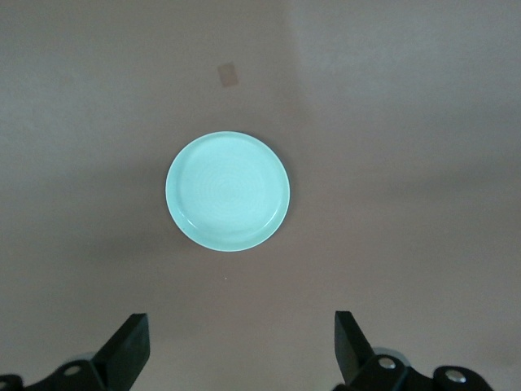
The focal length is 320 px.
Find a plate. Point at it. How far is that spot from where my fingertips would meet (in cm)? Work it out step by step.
Where the fingertips would meet: at (243, 318), depth ≈ 16.4 cm
Plate: at (226, 191), depth ≈ 48.3 cm
Ahead = object depth - fingertip depth = 48.3 - 16.4 = 31.9 cm
Right of the fingertips ≈ -4.5 cm
Down from the fingertips ≈ -7.5 cm
Straight-line distance = √(ahead² + right² + down²) = √(31.9² + (-4.5)² + (-7.5)²) = 33.1 cm
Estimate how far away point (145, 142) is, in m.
0.463
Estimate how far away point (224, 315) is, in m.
0.545
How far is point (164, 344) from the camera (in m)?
0.559
